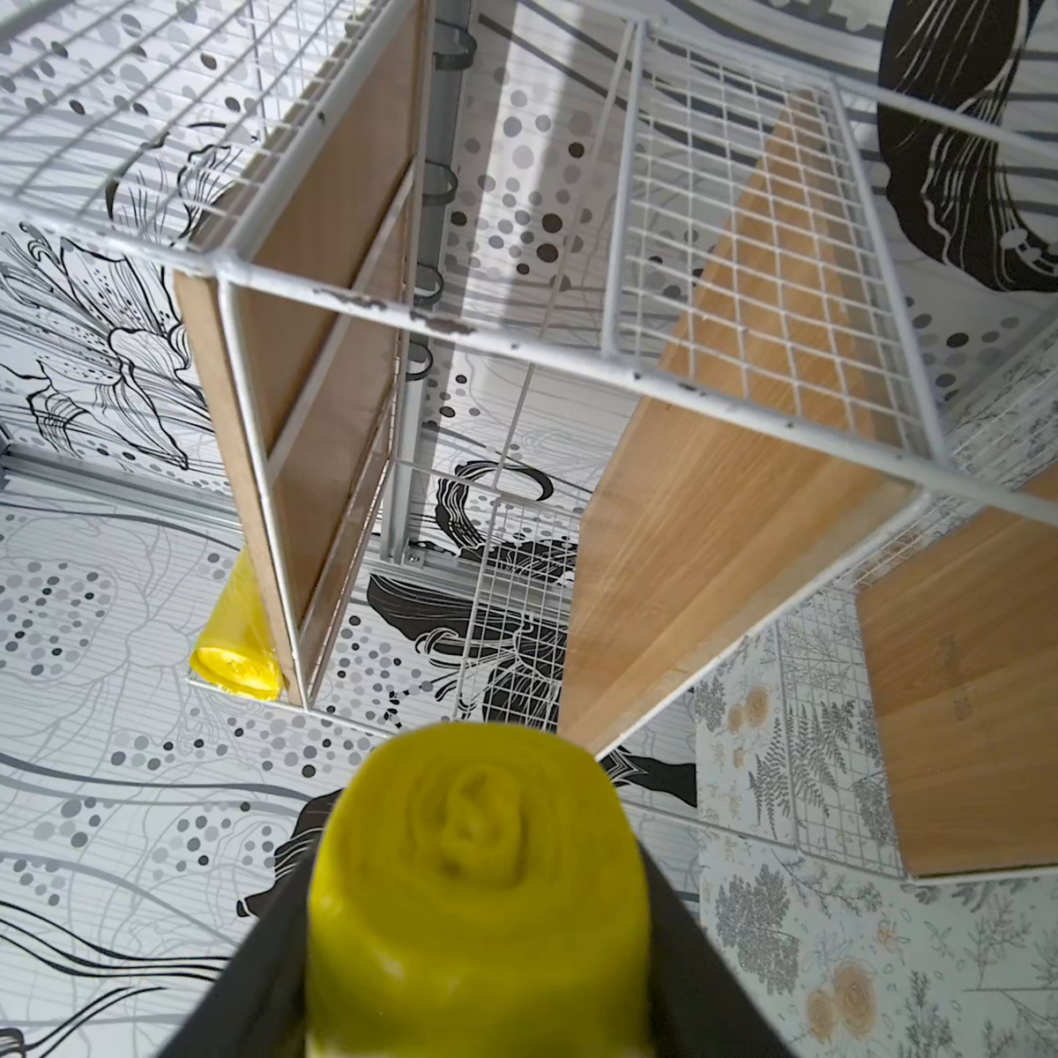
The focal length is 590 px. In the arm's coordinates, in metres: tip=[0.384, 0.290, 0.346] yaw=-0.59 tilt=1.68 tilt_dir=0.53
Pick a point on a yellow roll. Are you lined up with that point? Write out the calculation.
Yellow roll: at (479, 875)
Going straight down, the gripper lands: right of the picture
Offset right in the picture ≈ 0.012 m (as if seen from straight overhead; perspective puts the point's pixel left of the landing spot)
Offset up in the picture ≈ -0.023 m
Picture right, in the arm's axes = (cos(yaw), sin(yaw)) = (cos(-0.59), sin(-0.59)) = (0.831, -0.556)
Picture up, in the arm's axes = (-sin(yaw), cos(yaw)) = (0.556, 0.831)
Move = offset right × picture right + offset up × picture up = 0.012 × (0.831, -0.556) + (-0.023) × (0.556, 0.831) = (-0.003, -0.026) m
Target = tip + move = (0.384, 0.290) + (-0.003, -0.026) = (0.381, 0.264) m
Length of the move = √((-0.003)² + (-0.026)²) = 0.026 m
Lined up (within 0.02 m)? 0.026 ≥ 0.02, so no
